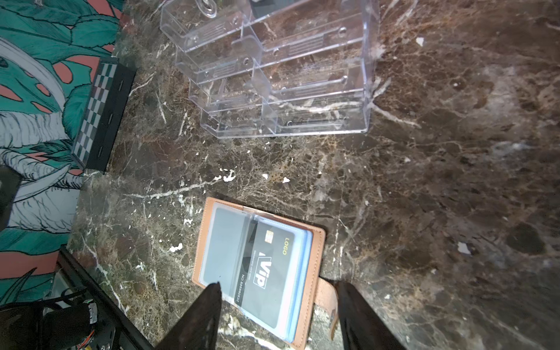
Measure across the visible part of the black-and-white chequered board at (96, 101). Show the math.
Real size ≈ 22.1 cm
Edge pixels: (79, 159), (108, 63)
Size in pixels = √((108 − 79)² + (159 − 63)²) = 100 px
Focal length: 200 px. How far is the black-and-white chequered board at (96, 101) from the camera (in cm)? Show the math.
Distance from the camera = focal length × real size / size in pixels = 200 × 22.1 / 100 = 44.2 cm
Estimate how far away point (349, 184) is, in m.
0.18
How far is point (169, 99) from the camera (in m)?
0.37
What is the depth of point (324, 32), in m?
0.15
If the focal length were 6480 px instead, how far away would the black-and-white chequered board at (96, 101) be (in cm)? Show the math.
Distance from the camera = focal length × real size / size in pixels = 6480 × 22.1 / 100 = 1432.1 cm
